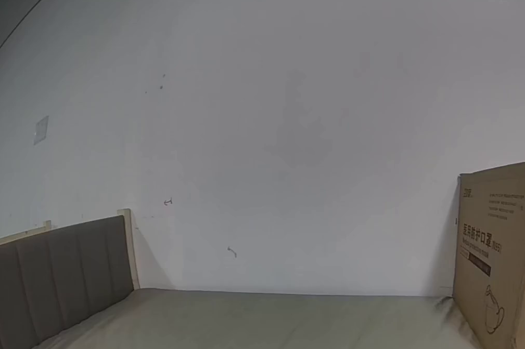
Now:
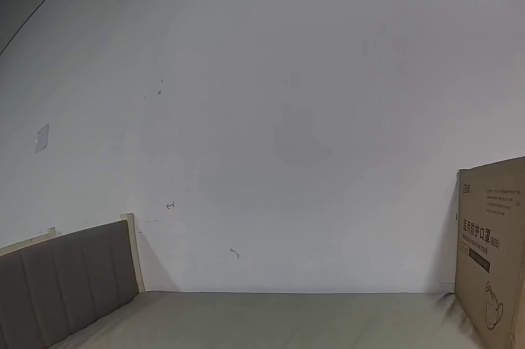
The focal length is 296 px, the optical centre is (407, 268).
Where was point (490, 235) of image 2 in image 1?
[491, 239]
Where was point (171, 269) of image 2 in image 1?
[167, 266]
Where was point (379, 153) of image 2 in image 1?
[381, 155]
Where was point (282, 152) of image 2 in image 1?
[284, 151]
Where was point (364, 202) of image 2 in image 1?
[365, 204]
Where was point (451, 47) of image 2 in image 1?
[456, 51]
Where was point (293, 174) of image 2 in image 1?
[294, 173]
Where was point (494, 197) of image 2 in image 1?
[496, 201]
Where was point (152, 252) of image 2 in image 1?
[149, 248]
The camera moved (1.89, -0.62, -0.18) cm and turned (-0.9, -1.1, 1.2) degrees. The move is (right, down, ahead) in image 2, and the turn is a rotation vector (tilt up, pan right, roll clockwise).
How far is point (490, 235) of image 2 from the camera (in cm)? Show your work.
Same point in image 1: (491, 239)
Lens distortion: small
With the camera's turn undone = (491, 239) rotated by (0.9, 1.1, -1.2) degrees = (497, 232)
Shift in x = 497 − 490 = 7 px, too small to triangulate
Estimated depth ≈ 78.8 cm
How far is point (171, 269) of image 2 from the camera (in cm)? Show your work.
Same point in image 1: (167, 266)
Lens distortion: too large to triangulate
Estimated depth ≈ 111.1 cm
